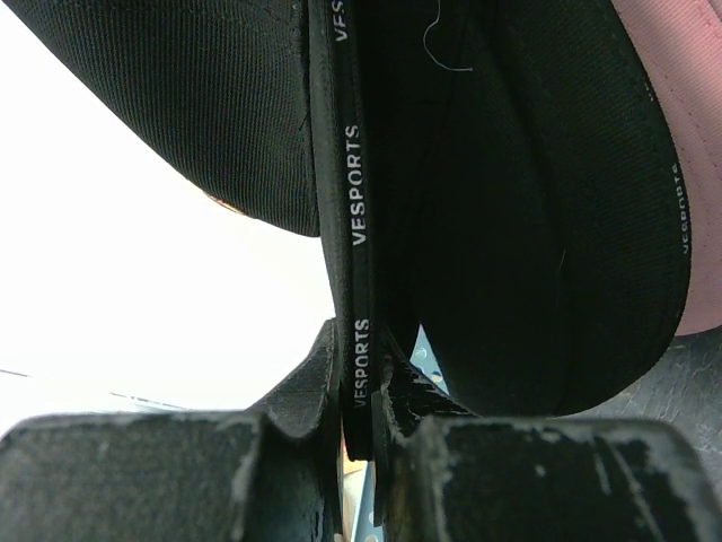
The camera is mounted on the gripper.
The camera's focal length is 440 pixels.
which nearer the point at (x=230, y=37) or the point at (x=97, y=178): The point at (x=230, y=37).
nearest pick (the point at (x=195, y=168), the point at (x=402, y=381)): The point at (x=402, y=381).
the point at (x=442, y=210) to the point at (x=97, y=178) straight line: 0.58 meters.
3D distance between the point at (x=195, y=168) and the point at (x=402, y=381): 0.11 meters.
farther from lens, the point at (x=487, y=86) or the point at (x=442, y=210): The point at (x=442, y=210).
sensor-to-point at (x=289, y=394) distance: 0.08 meters.
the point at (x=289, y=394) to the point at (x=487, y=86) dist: 0.12 meters.
